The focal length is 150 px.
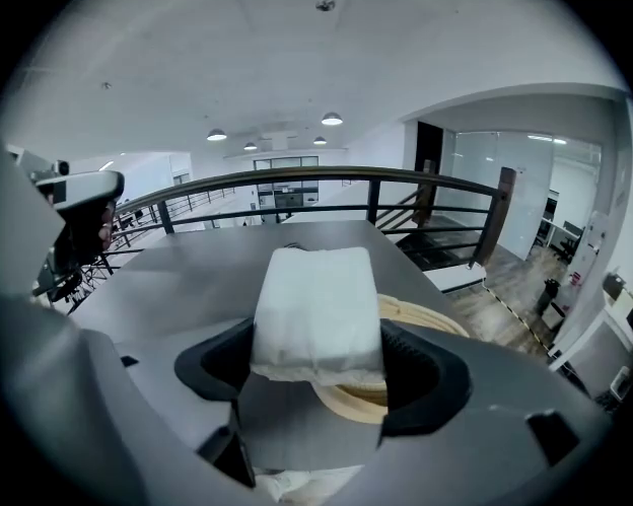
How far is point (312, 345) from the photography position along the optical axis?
0.069 m

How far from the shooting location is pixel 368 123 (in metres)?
3.486

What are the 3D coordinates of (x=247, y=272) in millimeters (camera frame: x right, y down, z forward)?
(-207, 58, 435)

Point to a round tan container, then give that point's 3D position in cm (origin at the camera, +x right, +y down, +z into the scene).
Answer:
(431, 319), at (16.9, 10.0, 18.6)

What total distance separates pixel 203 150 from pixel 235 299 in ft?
24.651

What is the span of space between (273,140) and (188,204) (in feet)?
13.614

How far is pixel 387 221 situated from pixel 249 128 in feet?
21.430

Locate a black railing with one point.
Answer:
(327, 182)

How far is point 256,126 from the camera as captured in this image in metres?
4.912

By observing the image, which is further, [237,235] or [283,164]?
[283,164]

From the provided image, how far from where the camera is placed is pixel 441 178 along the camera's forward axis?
0.829 meters

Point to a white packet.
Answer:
(317, 298)

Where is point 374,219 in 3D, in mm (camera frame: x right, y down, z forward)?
(373, -213, 933)

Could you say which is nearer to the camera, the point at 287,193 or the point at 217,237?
the point at 217,237

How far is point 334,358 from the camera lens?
0.065 meters

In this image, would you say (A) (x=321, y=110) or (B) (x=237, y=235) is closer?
(B) (x=237, y=235)

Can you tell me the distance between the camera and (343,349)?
0.217 ft

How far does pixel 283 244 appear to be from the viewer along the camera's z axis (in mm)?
586

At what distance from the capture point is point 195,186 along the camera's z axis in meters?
0.724

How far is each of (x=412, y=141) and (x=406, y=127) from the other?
0.353 meters
